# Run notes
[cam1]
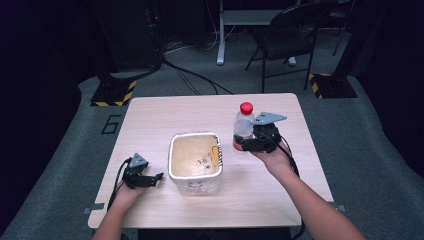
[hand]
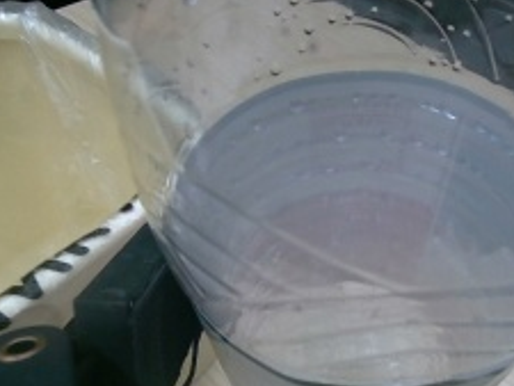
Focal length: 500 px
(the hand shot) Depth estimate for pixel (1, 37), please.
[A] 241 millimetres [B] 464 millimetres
A
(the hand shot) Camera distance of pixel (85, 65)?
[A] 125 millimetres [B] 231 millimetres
B
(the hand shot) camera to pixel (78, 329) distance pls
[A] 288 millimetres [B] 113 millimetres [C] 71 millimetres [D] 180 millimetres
C
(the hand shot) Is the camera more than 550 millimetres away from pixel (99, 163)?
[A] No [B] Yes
A
